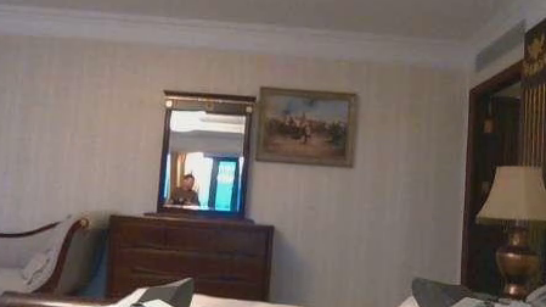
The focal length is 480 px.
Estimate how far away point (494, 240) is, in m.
3.53
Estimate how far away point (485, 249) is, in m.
3.56
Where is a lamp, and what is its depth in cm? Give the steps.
Position in the image: (517, 199)
Edges: (497, 266), (540, 168)
Size in the image = √((540 − 497)² + (266 − 168)²) = 107 px
Actual size ≈ 57.5 cm
Depth = focal length × actual size ÷ size in the image = 480 × 57.5 ÷ 107 = 257.9 cm
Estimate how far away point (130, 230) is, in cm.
329.1
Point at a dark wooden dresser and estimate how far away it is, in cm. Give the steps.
Position in the image: (156, 250)
Edges: (108, 255), (270, 259)
Size in the image = √((270 − 108)² + (259 − 255)²) = 162 px
Actual size ≈ 111.0 cm
Depth = focal length × actual size ÷ size in the image = 480 × 111.0 ÷ 162 = 328.9 cm
